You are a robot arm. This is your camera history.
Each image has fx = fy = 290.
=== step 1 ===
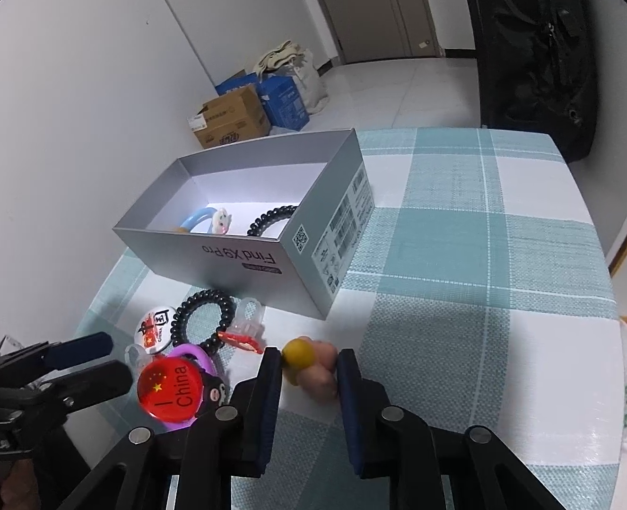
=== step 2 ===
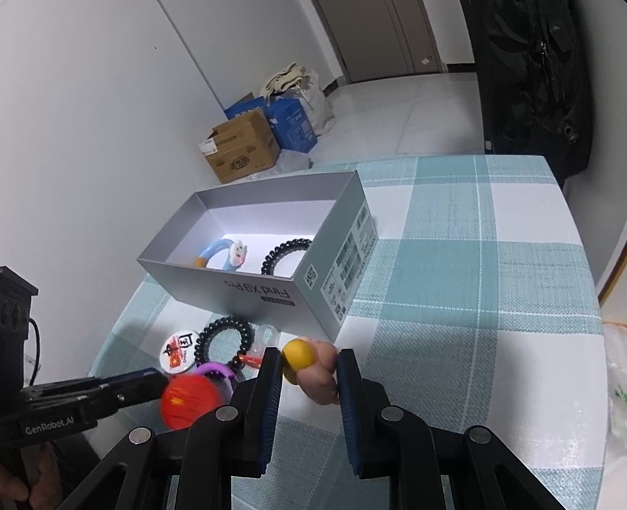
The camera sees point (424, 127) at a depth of 1244 mm.
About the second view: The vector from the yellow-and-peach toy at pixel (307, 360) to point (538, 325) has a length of 133 mm.
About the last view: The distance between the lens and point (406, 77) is 1955 mm.
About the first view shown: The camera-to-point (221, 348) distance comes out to 166 mm.
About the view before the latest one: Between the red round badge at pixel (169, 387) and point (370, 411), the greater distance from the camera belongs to the red round badge at pixel (169, 387).
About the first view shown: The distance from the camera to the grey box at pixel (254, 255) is 131 mm.
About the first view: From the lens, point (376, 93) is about 1471 mm away.
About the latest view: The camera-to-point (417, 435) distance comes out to 64 mm.
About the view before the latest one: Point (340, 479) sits 98 mm from the camera.
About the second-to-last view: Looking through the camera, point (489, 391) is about 101 mm away.
